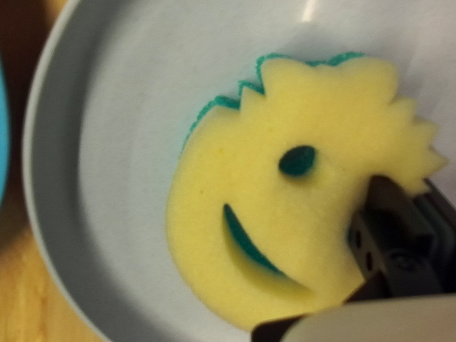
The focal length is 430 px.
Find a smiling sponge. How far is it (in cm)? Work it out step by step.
Position in the image: (288, 145)
Edges: (206, 304), (378, 59)
Size in pixels = sqrt((378 - 206)^2 + (304 - 59)^2) = 299 px
Physical size: about 10.2 cm
Distance = focal length * physical size / size in pixels = 430 * 10.2 / 299 = 14.7 cm
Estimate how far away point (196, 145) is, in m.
0.14
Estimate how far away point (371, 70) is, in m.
0.13
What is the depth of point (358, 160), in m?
0.14
